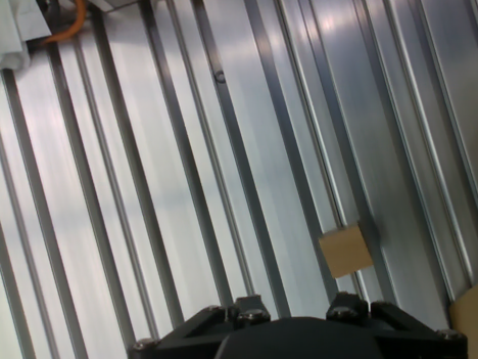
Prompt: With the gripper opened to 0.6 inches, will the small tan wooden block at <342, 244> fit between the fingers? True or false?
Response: False.

